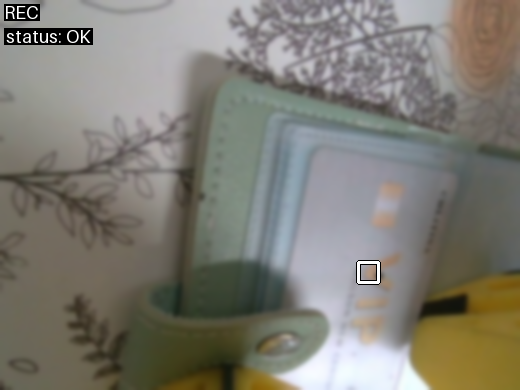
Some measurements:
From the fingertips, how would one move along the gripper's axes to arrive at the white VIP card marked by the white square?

Right by 3.6 centimetres, up by 2.1 centimetres, forward by 1.9 centimetres

